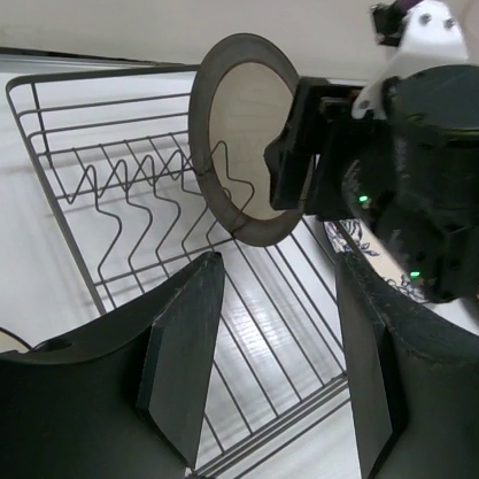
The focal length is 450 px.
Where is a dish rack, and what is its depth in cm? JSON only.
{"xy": [103, 133], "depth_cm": 56.0}
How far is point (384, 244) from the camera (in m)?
0.245
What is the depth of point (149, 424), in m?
0.076
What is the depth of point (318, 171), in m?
0.292
